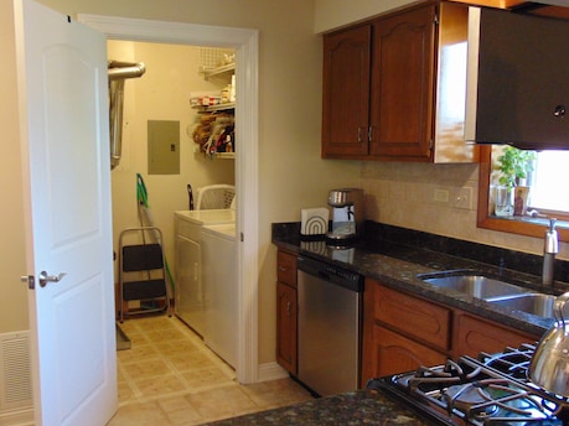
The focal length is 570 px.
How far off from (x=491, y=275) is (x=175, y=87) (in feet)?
11.2

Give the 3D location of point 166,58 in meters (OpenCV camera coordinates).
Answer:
(-1.04, -1.36, 4.97)

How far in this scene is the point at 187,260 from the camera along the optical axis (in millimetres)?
4532

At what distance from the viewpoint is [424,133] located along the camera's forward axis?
274cm

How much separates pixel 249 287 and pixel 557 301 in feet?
7.91

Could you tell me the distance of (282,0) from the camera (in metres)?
3.38

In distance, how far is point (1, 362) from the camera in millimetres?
2858

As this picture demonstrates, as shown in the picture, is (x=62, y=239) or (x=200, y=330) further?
(x=200, y=330)

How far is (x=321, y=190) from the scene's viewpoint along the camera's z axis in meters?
3.62

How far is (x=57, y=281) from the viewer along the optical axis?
2.43m

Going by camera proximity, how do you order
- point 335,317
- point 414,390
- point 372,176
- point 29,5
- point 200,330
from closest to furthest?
point 414,390 → point 29,5 → point 335,317 → point 372,176 → point 200,330

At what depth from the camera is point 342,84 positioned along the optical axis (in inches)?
131

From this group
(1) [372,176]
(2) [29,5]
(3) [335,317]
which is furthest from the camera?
(1) [372,176]

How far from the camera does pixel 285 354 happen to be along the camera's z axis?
11.3 feet

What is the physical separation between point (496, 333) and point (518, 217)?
893 mm

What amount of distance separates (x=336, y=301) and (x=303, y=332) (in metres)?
0.44

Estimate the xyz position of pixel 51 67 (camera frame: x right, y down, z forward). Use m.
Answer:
(-1.00, -0.62, 2.40)

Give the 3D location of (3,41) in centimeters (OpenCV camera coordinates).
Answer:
(-137, -83, 272)

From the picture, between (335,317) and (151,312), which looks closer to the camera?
(335,317)

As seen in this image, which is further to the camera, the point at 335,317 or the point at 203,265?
the point at 203,265

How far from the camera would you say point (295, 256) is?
3275 mm

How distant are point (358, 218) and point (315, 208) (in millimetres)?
274

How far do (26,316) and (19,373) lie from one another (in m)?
0.30
